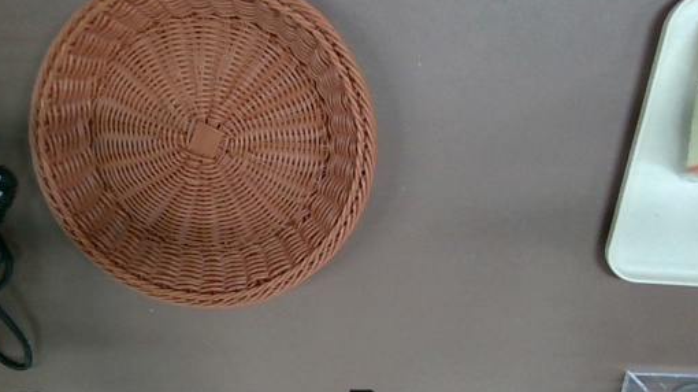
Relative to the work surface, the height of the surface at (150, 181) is 1.8 centimeters.
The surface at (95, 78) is 3.0 centimeters above the work surface.
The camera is 48.3 centimeters above the work surface.
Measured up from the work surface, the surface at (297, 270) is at 5.0 centimeters.
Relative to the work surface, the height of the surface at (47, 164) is 6.2 centimeters.
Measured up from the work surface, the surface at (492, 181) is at 0.0 centimeters.
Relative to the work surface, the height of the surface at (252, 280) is 4.4 centimeters.
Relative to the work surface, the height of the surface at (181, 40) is 1.6 centimeters.
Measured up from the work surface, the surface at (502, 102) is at 0.0 centimeters.
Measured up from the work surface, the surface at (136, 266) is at 5.2 centimeters.
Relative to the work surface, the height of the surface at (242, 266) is 3.5 centimeters.
